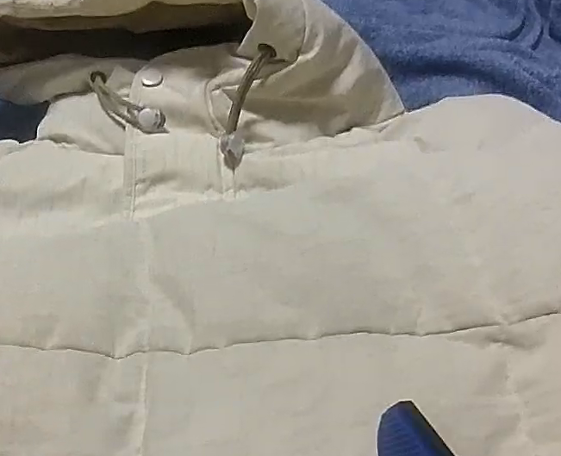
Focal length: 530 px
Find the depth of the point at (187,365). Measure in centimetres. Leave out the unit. 19.0
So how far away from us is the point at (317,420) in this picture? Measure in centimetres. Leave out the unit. 17.2
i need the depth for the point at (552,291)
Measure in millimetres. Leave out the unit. 192
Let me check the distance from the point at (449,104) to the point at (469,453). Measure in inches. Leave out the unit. 8.9
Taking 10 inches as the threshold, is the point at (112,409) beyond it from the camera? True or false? false
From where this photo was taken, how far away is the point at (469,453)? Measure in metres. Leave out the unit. 0.161
